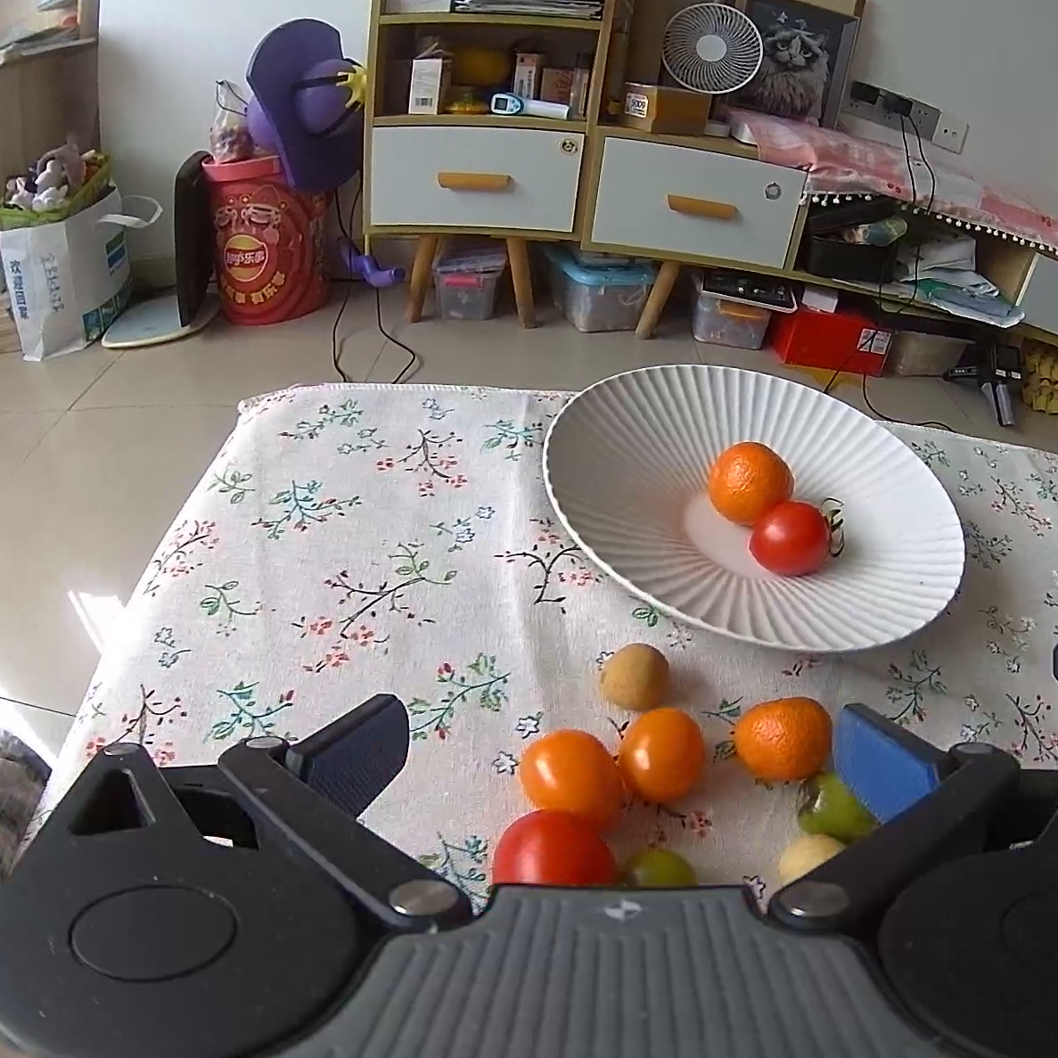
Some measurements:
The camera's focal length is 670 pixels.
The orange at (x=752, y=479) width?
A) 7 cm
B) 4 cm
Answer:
B)
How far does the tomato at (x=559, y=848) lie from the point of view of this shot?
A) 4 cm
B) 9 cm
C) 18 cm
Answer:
C)
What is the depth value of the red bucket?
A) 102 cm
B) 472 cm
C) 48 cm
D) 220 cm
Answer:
A)
